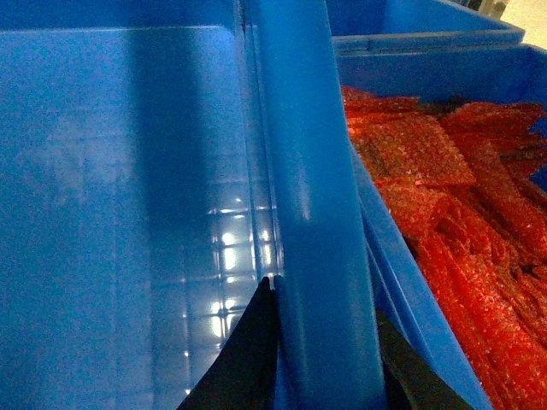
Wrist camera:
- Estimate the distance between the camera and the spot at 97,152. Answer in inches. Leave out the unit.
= 9.1
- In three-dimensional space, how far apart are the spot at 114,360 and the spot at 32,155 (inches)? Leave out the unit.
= 5.7
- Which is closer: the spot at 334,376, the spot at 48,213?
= spot at 334,376
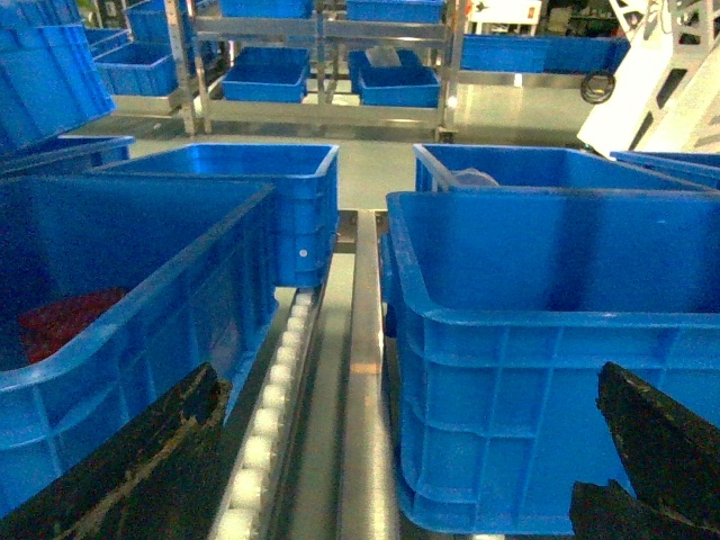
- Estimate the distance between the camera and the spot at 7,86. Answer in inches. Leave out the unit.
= 27.3
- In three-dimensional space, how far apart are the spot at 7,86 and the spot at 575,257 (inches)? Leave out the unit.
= 34.0
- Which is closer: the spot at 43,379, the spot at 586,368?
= spot at 43,379
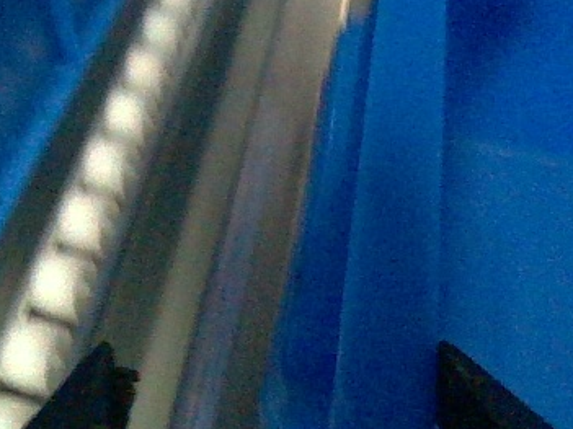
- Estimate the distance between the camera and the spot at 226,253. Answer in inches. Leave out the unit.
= 11.6
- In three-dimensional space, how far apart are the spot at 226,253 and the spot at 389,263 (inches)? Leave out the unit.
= 7.8
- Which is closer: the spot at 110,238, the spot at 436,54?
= spot at 436,54
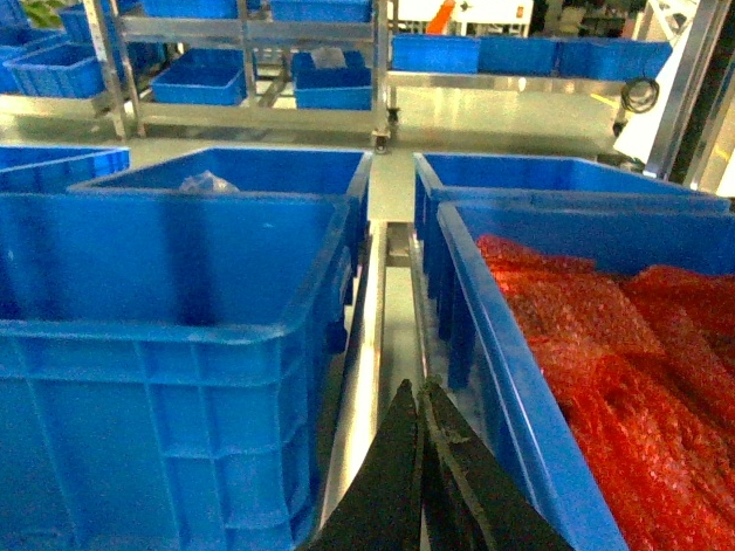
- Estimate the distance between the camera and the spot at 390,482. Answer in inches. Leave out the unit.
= 2.7
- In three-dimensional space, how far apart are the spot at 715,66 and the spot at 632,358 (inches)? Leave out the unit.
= 25.2
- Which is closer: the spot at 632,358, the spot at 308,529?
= spot at 308,529
